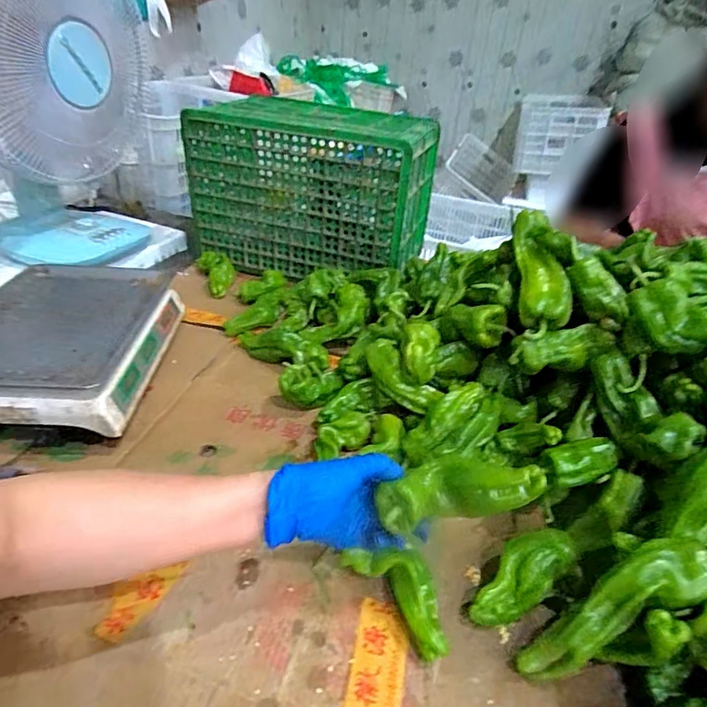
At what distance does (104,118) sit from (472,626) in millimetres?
1064

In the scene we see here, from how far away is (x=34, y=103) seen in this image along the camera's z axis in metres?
0.80

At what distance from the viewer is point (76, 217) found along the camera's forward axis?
104.6 cm

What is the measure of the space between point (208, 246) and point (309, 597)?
871mm

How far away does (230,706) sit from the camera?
397 millimetres

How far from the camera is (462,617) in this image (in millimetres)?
489

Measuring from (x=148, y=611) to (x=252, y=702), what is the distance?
13.4 cm

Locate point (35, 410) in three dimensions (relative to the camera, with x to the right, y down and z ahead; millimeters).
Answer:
(-390, 70, 573)

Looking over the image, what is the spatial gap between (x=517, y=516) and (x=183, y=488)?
1.400ft

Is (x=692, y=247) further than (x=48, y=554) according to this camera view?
Yes

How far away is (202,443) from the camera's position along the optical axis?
0.65 meters

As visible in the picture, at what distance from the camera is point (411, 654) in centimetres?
45.3

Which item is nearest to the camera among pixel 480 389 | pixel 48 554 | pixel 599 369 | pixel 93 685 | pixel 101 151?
pixel 48 554

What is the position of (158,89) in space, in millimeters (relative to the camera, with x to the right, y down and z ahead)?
(-817, -1110, 1959)

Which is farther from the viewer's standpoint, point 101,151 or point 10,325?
point 101,151

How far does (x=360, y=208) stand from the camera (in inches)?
38.06

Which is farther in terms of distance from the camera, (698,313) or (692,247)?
(692,247)

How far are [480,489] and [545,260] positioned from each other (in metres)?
0.37

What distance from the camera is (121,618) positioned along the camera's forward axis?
44.6 centimetres

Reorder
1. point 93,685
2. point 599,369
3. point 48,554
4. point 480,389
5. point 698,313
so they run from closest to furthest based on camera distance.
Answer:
point 48,554
point 93,685
point 698,313
point 599,369
point 480,389

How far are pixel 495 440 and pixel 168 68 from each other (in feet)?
7.79

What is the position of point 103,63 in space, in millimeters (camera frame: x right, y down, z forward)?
(-464, -539, 868)

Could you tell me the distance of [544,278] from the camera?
2.000ft
